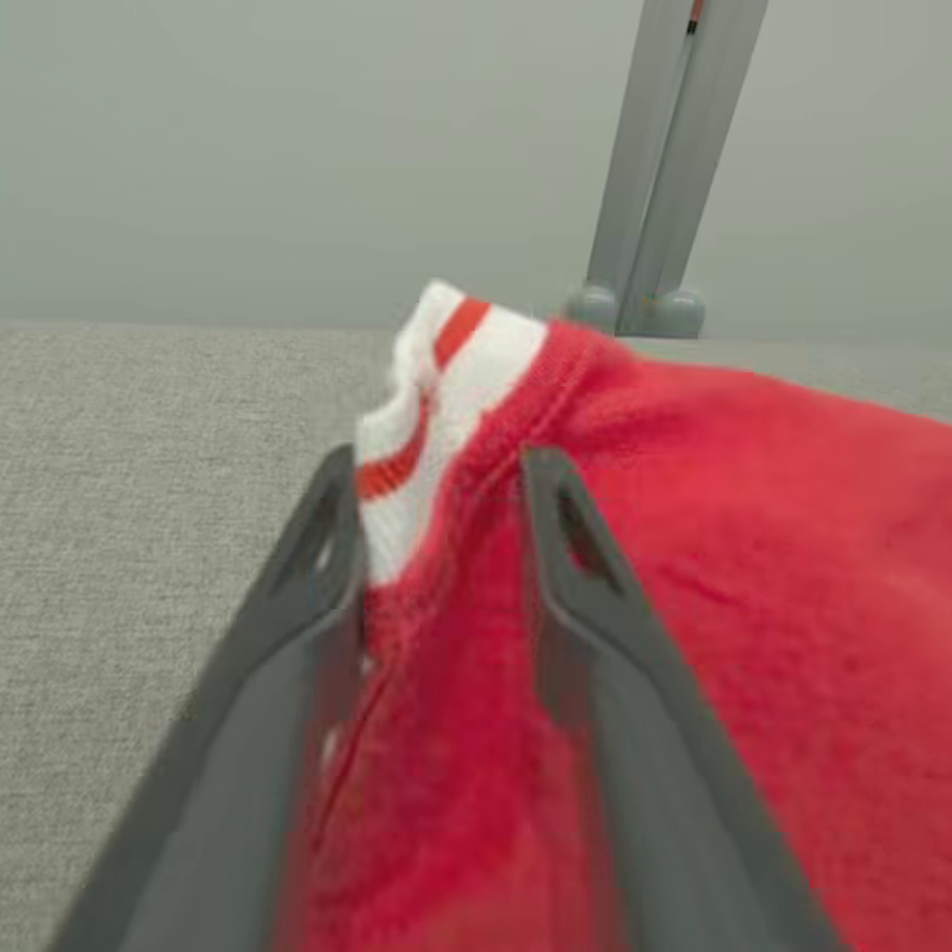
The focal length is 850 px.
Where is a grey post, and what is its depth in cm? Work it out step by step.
Position in the image: (681, 93)
Edge pixels: (631, 62), (741, 87)
Apparent span = √((741 - 631)² + (87 - 62)²) = 113 px
True span ≈ 7.5 cm
Distance from the camera = focal length · true span / apparent span = 850 · 7.5 / 113 = 56.4 cm
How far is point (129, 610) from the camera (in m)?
0.196
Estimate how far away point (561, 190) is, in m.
0.578
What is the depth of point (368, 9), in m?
0.504
